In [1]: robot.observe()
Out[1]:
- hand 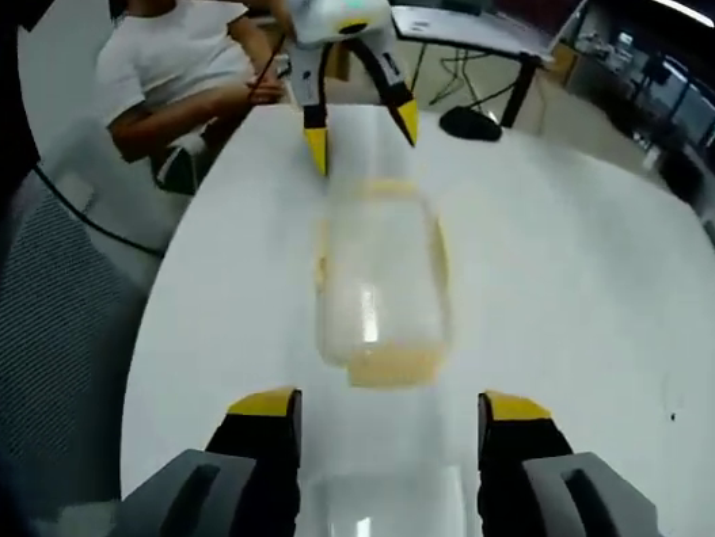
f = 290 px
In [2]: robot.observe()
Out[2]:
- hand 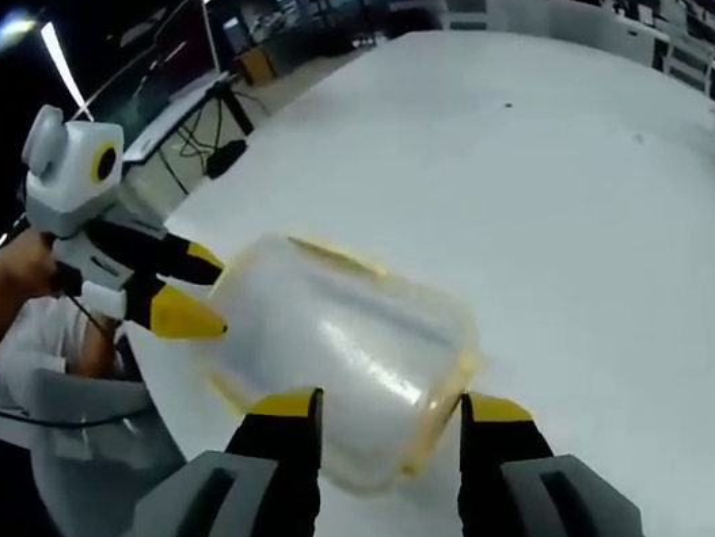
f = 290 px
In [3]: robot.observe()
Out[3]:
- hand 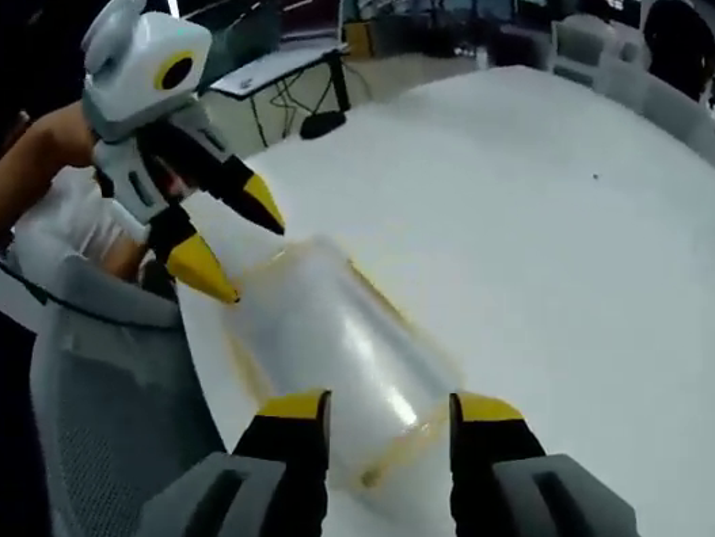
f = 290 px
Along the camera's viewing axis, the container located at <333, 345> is 25.1cm out.
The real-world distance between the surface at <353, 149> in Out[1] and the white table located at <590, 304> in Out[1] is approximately 33.6cm.
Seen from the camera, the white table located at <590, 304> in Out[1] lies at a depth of 23.0cm.
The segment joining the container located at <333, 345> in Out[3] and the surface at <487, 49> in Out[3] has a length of 478.7cm.
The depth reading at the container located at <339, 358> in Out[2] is 19.6cm.
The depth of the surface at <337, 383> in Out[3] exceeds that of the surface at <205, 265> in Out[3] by 8.1cm.
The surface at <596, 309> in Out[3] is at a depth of 20.6cm.
